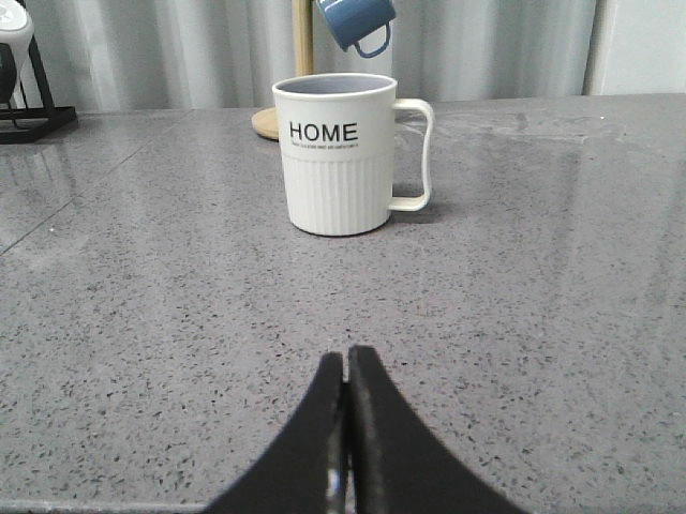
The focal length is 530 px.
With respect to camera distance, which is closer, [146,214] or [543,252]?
[543,252]

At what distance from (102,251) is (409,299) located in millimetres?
211

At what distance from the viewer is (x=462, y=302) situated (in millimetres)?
290

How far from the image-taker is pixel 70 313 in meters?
0.293

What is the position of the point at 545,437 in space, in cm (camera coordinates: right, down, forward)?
(7.9, 7.5, 20.5)

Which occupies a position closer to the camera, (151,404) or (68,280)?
(151,404)

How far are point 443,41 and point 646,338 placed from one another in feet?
1.928

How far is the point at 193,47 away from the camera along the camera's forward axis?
74.0cm

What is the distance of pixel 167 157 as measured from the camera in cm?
54.8

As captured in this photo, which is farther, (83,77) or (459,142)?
(83,77)

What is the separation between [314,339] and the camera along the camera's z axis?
0.263 meters

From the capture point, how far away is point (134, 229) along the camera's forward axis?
0.390m

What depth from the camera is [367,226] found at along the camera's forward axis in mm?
371

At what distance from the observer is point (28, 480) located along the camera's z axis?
195 millimetres

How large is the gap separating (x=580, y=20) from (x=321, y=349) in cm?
66.6

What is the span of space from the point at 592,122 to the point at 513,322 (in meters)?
0.433

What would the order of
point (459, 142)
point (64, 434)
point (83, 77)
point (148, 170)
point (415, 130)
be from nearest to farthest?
point (64, 434), point (148, 170), point (459, 142), point (415, 130), point (83, 77)

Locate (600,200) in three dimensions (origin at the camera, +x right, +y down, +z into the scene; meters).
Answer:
(0.201, -0.034, 0.409)

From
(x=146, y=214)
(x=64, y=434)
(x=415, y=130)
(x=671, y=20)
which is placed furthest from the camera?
(x=671, y=20)

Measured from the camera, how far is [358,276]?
0.319m

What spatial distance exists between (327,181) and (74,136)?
432 mm

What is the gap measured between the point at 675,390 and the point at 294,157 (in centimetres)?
24.4

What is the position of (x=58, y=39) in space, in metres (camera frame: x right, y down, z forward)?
(-0.392, -0.286, 0.742)
